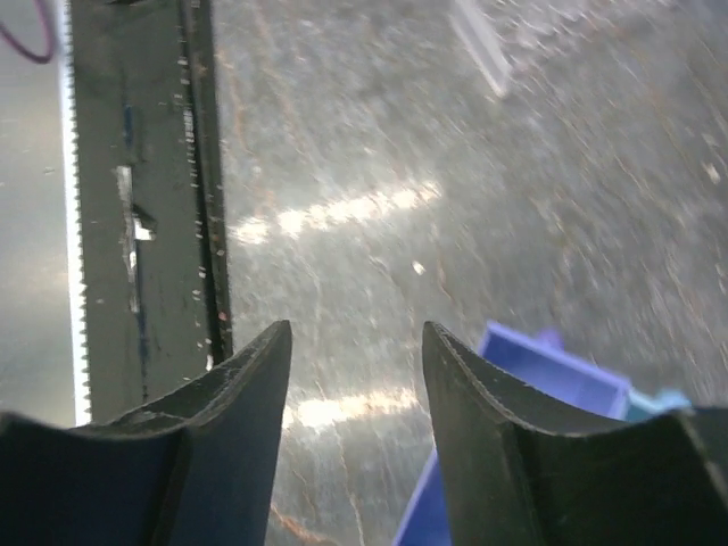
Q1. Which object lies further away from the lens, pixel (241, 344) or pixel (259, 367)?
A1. pixel (241, 344)

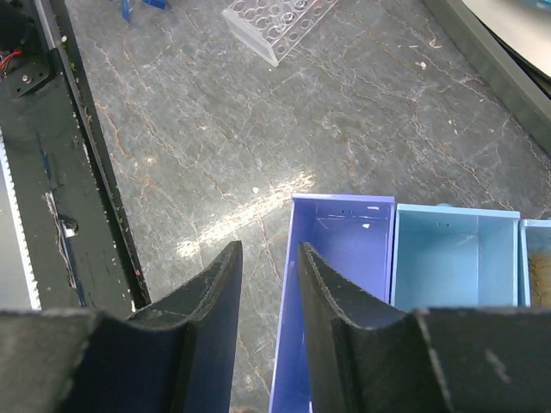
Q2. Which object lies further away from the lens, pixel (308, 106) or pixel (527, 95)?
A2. pixel (308, 106)

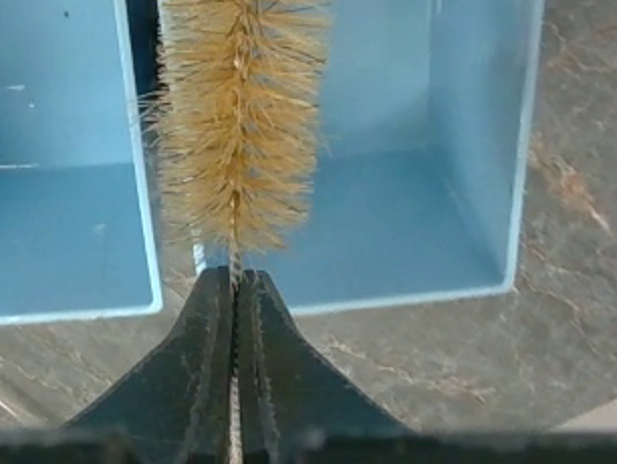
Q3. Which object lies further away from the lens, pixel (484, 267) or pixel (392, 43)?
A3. pixel (392, 43)

